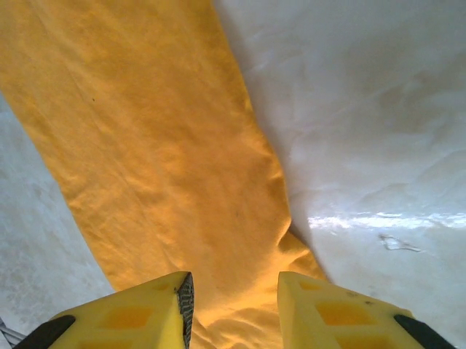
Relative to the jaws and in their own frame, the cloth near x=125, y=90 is 6 cm left, 5 cm up and 10 cm forward.
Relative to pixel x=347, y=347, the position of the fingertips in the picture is higher.
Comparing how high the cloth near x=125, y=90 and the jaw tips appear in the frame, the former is higher.
